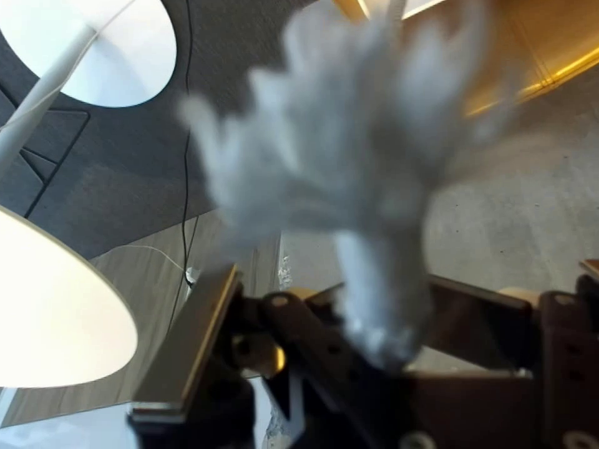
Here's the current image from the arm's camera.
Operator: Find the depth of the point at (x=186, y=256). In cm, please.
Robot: 206.9 centimeters
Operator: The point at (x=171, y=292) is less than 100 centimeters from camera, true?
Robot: no
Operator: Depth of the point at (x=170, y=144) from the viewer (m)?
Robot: 1.864 meters
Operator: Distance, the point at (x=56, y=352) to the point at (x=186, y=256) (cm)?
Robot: 110.6 centimeters
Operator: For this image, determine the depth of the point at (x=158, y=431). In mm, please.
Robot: 83 millimeters
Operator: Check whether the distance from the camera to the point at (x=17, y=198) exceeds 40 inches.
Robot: yes
